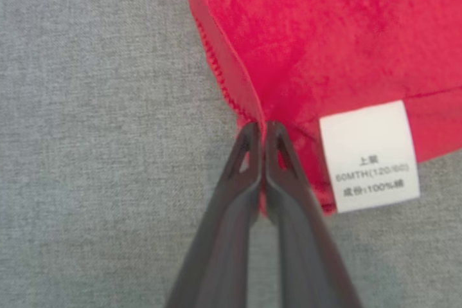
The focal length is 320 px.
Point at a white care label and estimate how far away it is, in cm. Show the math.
Pixel: (365, 134)
Edge pixels: (360, 108), (381, 205)
Size in pixels = sqrt((381 - 360)^2 + (205 - 108)^2) = 99 px
Physical size: about 3.1 cm
Distance = focal length * physical size / size in pixels = 320 * 3.1 / 99 = 10.0 cm
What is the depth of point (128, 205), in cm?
12.3
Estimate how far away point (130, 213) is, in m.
0.12
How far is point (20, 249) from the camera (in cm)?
12.6
